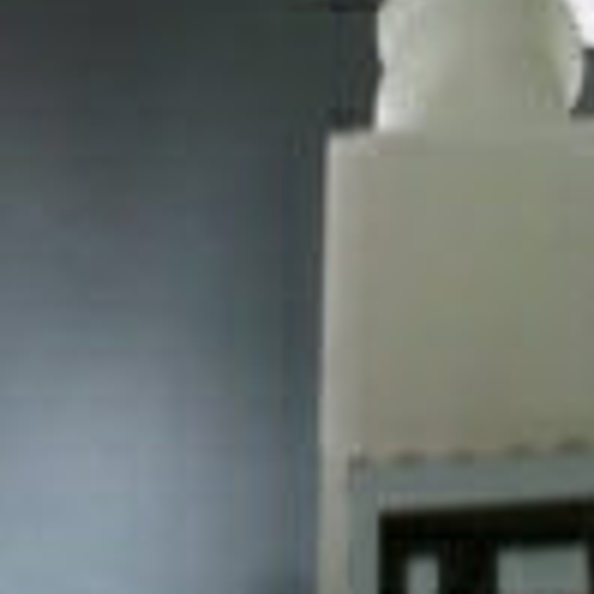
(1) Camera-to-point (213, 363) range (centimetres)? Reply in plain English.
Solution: The z-distance from the camera to point (213, 363) is 26.4 cm.
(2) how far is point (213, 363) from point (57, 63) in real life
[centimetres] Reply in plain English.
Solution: The Euclidean distance from point (57, 63) to point (213, 363) measures 7.0 cm.
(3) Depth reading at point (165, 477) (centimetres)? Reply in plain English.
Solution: The camera is separated from point (165, 477) by 29.4 cm.
